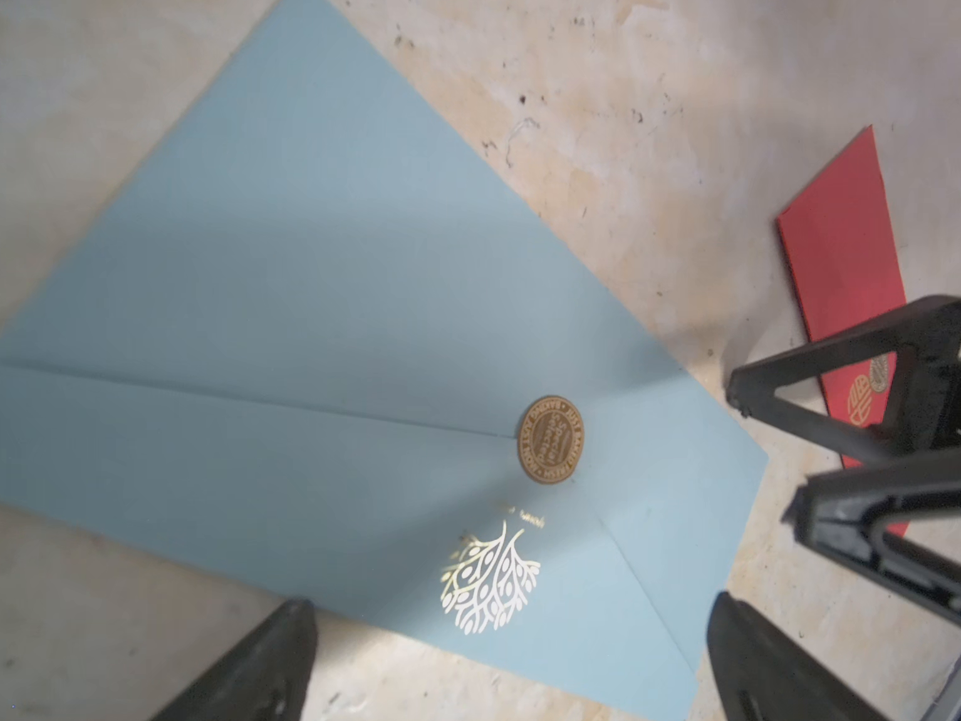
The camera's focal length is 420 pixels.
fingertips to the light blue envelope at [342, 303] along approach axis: 1.2 inches
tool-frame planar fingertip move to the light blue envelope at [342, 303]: 1.4 inches to the left, 2.3 inches up
